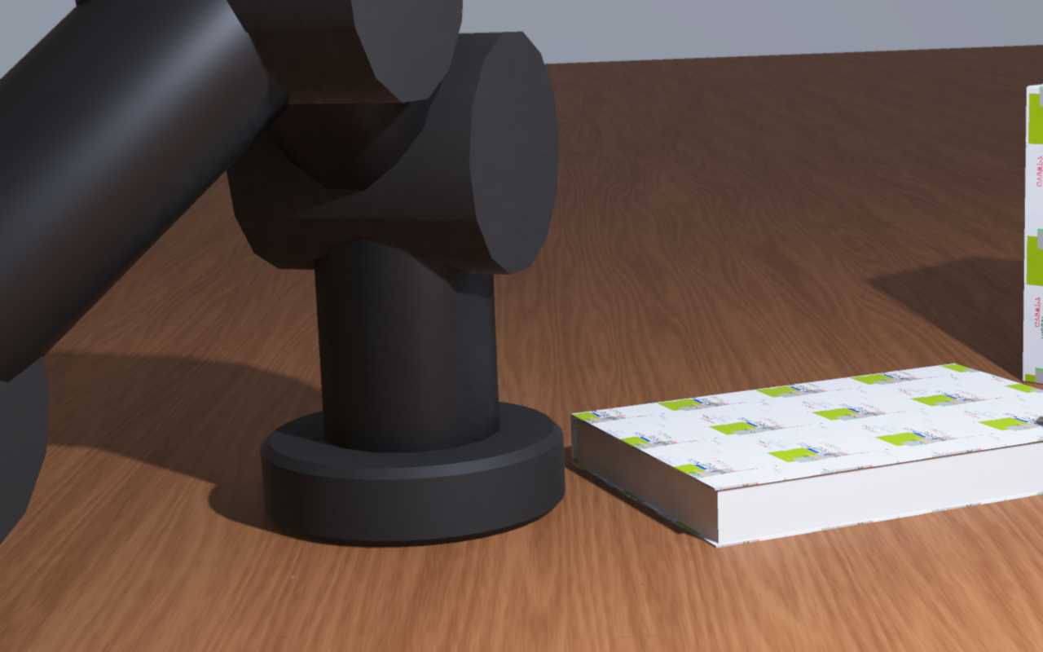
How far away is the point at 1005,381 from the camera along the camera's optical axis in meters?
0.93

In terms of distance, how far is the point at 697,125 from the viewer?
114.85 inches

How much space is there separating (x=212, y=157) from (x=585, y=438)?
28.4 centimetres

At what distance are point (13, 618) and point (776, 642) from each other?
29.5 centimetres

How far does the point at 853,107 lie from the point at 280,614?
258.8 cm

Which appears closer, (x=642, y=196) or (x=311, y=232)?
(x=311, y=232)

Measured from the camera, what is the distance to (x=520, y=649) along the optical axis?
65.2cm

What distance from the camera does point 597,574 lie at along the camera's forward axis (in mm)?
731

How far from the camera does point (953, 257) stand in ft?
4.90

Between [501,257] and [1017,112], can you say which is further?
[1017,112]

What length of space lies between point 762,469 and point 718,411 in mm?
108

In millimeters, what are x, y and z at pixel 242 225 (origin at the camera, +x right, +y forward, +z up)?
(-122, 796, 44)

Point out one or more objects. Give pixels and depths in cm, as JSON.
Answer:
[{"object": "book", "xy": [820, 451], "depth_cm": 80.4}]

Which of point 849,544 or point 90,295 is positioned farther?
point 849,544

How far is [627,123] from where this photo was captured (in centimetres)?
300.6

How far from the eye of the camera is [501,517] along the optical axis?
0.78 meters

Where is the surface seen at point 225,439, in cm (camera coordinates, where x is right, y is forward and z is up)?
(-15.9, 97.6, -6.1)

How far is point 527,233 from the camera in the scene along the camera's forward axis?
805mm
